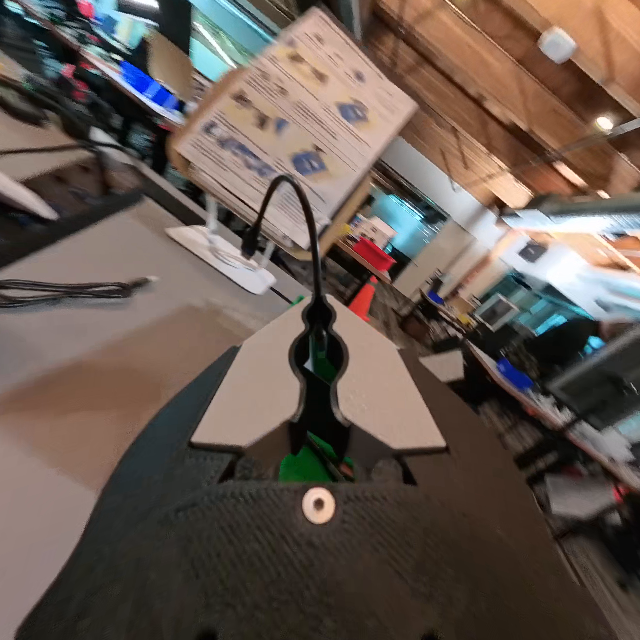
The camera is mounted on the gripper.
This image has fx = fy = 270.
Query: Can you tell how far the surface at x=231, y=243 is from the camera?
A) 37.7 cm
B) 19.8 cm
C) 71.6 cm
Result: C) 71.6 cm
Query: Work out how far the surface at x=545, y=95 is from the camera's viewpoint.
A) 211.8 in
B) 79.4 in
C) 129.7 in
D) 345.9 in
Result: C) 129.7 in
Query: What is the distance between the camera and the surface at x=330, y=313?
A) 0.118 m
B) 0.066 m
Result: A) 0.118 m
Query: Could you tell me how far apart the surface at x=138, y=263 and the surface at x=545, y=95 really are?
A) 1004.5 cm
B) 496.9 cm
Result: B) 496.9 cm
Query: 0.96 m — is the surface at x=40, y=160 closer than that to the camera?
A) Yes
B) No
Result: A) Yes
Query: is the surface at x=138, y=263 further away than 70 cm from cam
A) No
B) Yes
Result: A) No
